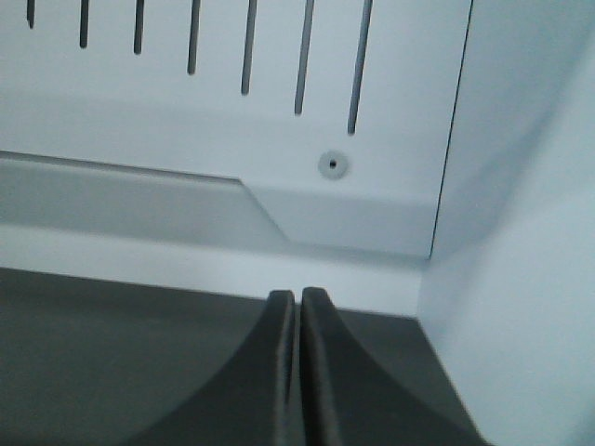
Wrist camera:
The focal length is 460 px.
Can you estimate how far the spot at pixel (358, 260) is from the spot at pixel (490, 241)? In cm, please.
31.9
Depth-wise, the spot at pixel (227, 18) or the spot at pixel (490, 241): which comes first?
spot at pixel (490, 241)
distance from camera to the spot at pixel (341, 366)? In cm, please.
9.3
Can you tell how far the spot at pixel (541, 226) is from the camera? In cm, please.
48.3
Find the depth of the spot at pixel (364, 53). In cm, please.
80.5
How far does the spot at pixel (358, 260) lie from the point of view of this shot? In cm, please.
88.8
If you stretched a string from the spot at pixel (227, 18) straight to the spot at pixel (541, 226), how long would it be? In cm, please.
60.7
